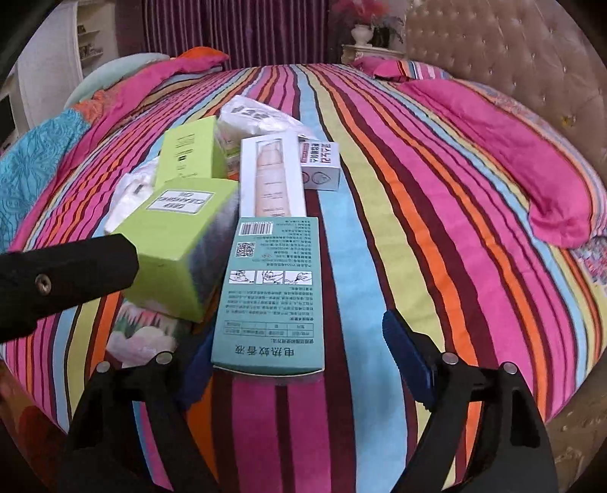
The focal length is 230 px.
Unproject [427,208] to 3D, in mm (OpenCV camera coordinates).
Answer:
(119, -41, 209)

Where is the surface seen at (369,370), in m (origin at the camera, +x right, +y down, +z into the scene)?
(0.036, 0.072, 0.121)

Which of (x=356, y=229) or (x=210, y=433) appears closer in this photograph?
(x=210, y=433)

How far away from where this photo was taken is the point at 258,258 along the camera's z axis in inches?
4.48

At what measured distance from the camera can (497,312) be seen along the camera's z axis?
13.6 centimetres

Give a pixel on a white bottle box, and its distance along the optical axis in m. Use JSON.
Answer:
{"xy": [272, 175], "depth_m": 0.165}

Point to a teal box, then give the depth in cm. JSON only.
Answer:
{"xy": [271, 292], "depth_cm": 10.1}

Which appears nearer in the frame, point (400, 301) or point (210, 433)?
point (210, 433)

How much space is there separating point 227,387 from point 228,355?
0.054m

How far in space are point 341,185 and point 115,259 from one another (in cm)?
21.0

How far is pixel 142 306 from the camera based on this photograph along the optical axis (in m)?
0.113

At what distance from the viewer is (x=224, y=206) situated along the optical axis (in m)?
0.128

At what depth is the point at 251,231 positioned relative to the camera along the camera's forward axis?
0.125 m

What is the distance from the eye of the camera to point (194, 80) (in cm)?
75.9

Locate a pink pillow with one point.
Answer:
(520, 167)

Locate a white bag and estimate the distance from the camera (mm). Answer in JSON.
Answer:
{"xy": [254, 118], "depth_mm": 188}

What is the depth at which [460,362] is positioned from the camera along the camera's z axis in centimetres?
6.4

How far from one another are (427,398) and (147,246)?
133 millimetres

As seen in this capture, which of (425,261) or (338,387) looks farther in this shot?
(425,261)

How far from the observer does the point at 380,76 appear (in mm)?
684

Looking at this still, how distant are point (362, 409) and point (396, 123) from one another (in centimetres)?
43.4
